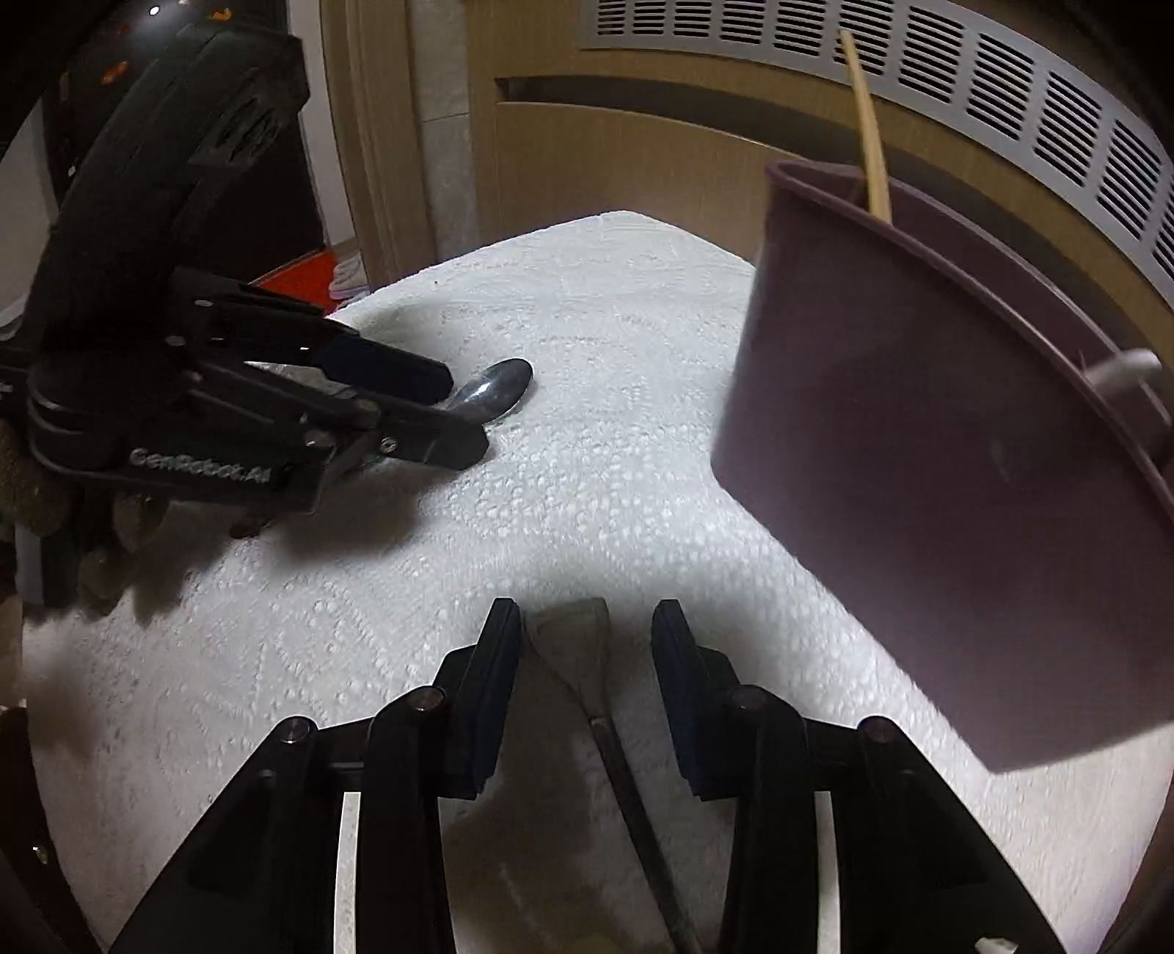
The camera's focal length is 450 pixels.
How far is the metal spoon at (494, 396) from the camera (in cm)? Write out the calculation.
Physical span ≈ 1.9 cm
Opposite edges: (476, 375), (508, 411)
Span in pixels = sqrt((508 - 476)^2 + (411 - 375)^2) = 48 px
Distance from the camera = focal length * physical span / span in pixels = 450 * 1.9 / 48 = 17.8 cm
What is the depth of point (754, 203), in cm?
22.6
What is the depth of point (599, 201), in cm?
32.6
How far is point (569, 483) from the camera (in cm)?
15.3
